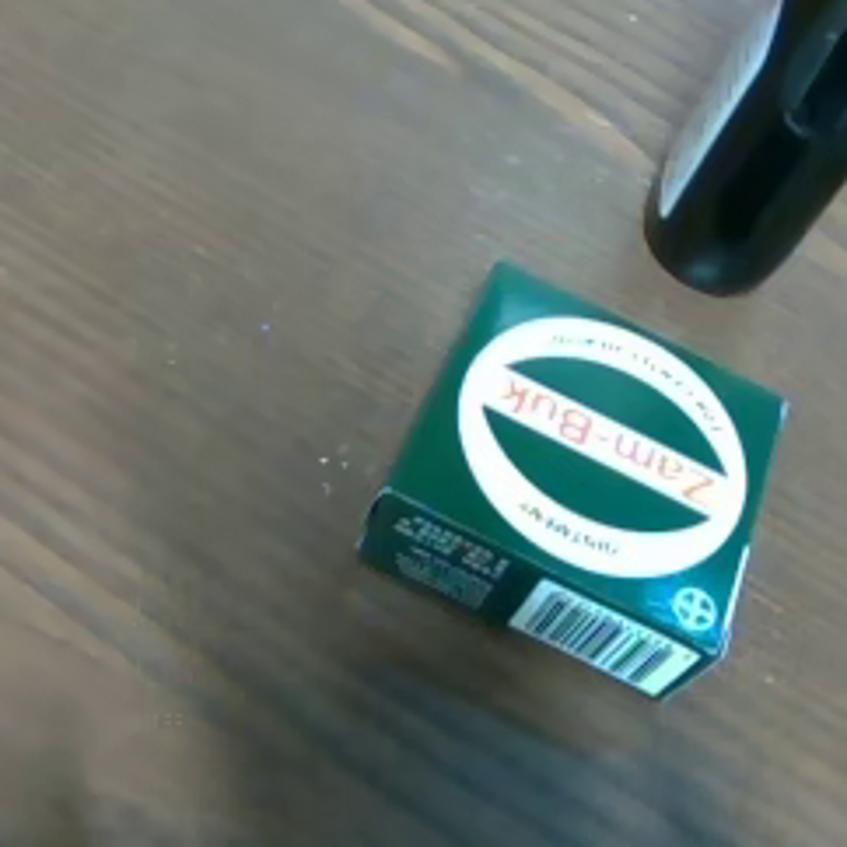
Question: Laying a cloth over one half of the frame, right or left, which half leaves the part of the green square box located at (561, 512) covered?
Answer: Right

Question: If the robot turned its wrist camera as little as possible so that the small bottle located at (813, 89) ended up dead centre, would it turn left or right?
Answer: Right

